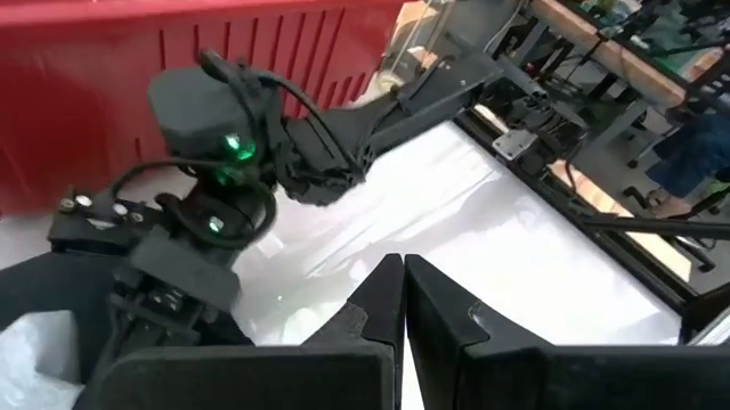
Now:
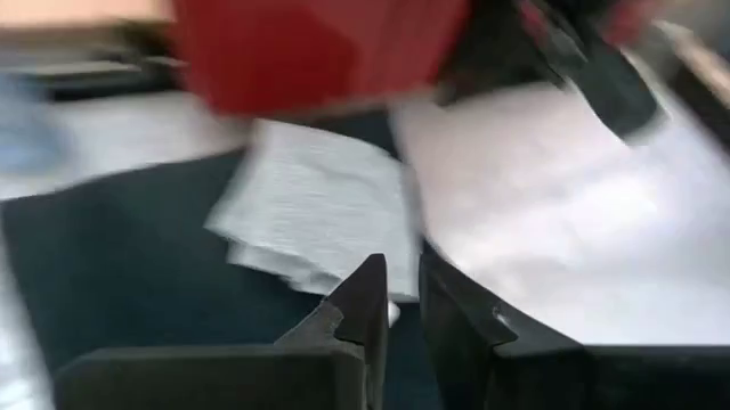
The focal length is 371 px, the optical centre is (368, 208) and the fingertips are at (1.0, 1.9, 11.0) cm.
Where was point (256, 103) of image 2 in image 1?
[50, 190]
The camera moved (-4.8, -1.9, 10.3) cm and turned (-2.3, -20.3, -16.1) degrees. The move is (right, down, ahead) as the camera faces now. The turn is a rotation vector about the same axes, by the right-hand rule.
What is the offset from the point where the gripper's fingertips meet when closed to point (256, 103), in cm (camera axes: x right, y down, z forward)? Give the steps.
Match in image 1: (50, 190)
Lens distortion: too large to triangulate
Estimated depth ~ 32.0 cm
Right of the camera = (x - centre x) * depth / focal length = (256 - 368) * 32.0 / 371 = -9.7 cm
Down from the camera = (y - centre y) * depth / focal length = (103 - 208) * 32.0 / 371 = -9.1 cm
Offset = (right, down, depth) - fingertips = (-9.7, -9.1, 32.0) - (1.0, 1.9, 11.0) = (-10.7, -11.0, 21.0) cm
Is that point where the fingertips would close? no
